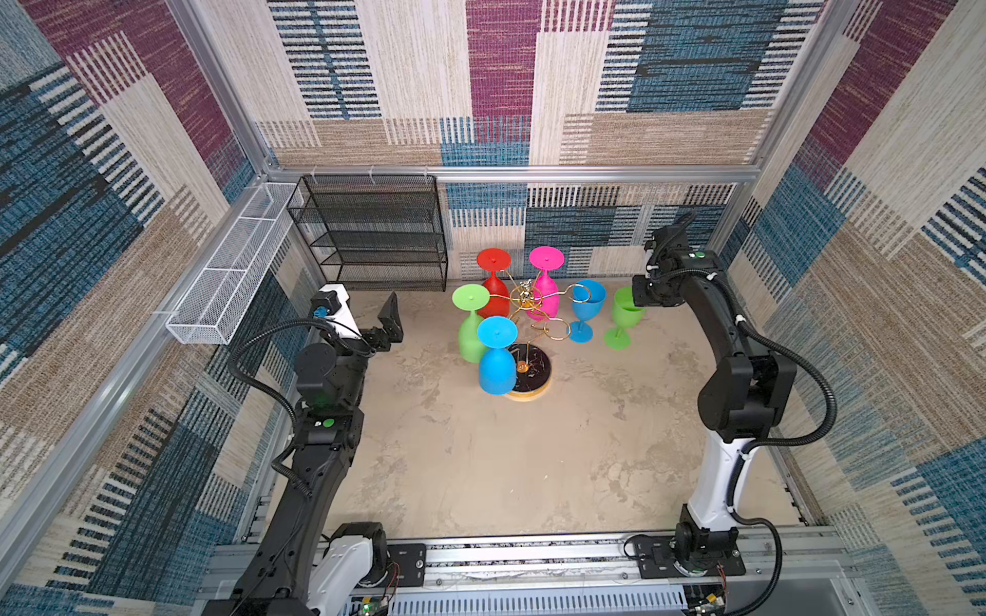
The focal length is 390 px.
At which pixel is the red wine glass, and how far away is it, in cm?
(494, 260), 84.9 cm
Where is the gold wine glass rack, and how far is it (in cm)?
(532, 362), 103.0 cm
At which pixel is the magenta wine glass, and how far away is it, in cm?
(545, 258), 85.1 cm
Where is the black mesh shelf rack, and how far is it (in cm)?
(376, 233), 111.8 cm
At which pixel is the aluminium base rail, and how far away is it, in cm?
(523, 574), 74.2 cm
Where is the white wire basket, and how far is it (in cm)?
(206, 318), 70.2 cm
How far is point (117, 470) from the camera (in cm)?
58.0
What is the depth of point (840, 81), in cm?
74.0
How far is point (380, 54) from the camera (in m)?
0.77
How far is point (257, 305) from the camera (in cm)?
92.7
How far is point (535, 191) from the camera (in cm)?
103.5
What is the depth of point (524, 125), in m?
0.89
